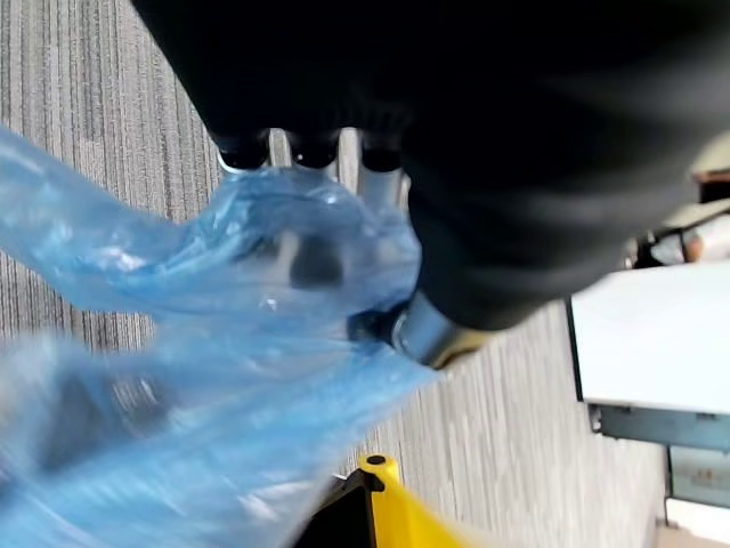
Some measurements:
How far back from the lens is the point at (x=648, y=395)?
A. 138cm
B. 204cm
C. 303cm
B. 204cm
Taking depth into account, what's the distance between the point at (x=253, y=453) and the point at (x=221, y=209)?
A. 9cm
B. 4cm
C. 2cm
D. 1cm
A. 9cm
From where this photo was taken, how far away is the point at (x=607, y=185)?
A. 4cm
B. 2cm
A. 4cm
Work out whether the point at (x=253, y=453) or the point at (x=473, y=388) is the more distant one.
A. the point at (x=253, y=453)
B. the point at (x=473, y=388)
B. the point at (x=473, y=388)
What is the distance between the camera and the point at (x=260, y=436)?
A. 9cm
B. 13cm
B. 13cm
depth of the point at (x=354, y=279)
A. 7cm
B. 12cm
B. 12cm
